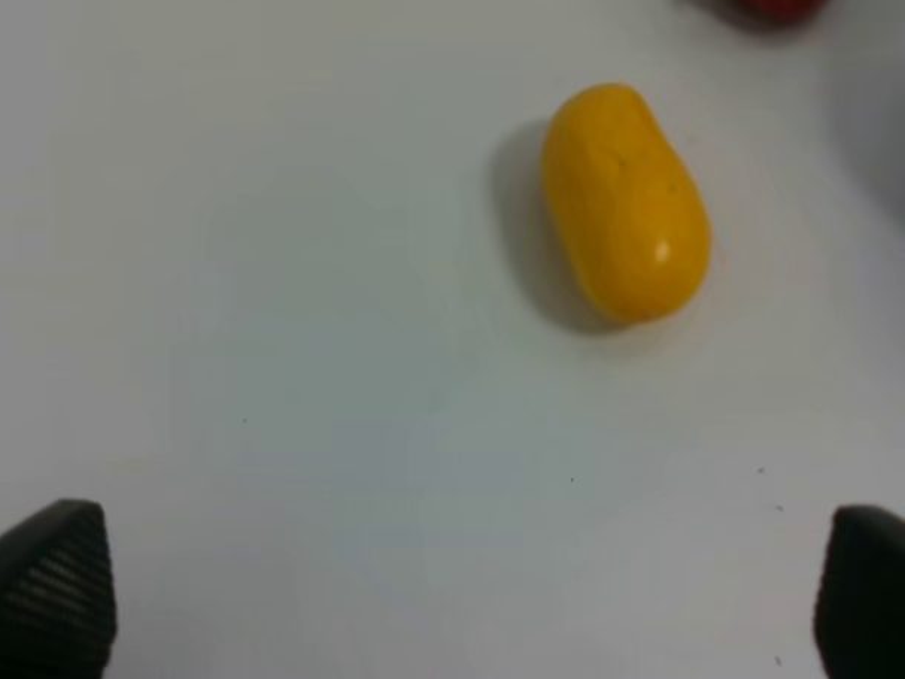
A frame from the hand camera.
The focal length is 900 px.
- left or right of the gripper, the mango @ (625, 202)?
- right
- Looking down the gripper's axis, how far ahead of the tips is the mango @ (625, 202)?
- ~24.9 centimeters
